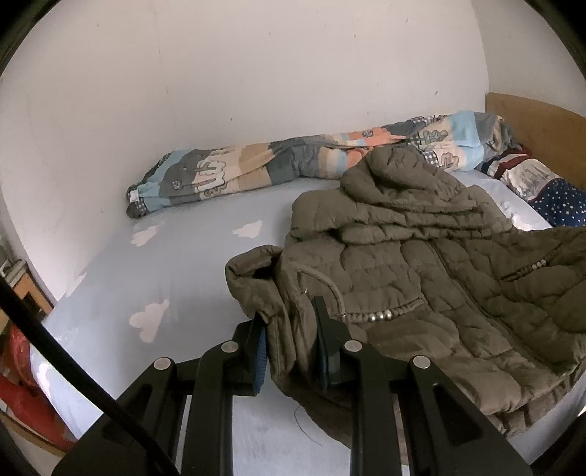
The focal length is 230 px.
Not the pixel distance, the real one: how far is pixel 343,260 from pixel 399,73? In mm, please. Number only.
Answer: 1167
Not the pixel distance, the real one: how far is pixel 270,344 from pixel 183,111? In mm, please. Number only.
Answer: 1386
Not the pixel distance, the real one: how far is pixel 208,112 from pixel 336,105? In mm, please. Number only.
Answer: 698
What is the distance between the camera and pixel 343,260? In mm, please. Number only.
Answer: 333
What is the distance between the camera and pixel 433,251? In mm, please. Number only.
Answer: 309
